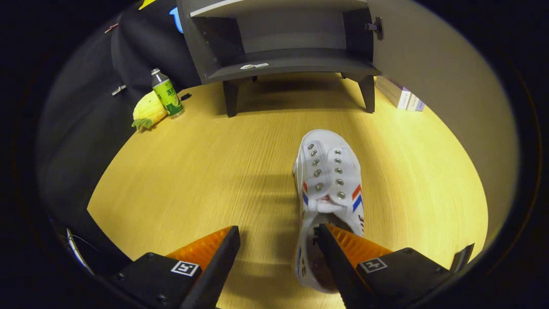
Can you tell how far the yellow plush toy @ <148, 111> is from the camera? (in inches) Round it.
17
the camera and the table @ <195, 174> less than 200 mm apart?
no
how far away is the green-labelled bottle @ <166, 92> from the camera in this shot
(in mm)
389
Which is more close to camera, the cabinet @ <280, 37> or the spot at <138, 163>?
spot at <138, 163>
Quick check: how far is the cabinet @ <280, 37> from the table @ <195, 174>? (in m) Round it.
0.54
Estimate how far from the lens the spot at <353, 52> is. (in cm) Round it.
33
